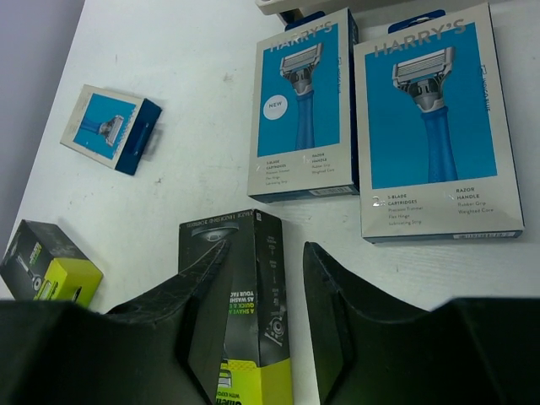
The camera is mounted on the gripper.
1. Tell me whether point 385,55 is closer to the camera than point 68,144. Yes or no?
Yes.
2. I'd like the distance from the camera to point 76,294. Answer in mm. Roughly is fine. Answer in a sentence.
The estimated depth of point 76,294 from the camera is 460mm.
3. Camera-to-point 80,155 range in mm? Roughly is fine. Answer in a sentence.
From the viewpoint of this photo, point 80,155 is 597mm away.
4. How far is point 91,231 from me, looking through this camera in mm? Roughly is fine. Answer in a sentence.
From where the picture was taken, point 91,231 is about 528mm away.
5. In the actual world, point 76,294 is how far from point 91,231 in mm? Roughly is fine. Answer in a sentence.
Measured in 3D, the distance from point 76,294 to point 91,231 is 107mm.
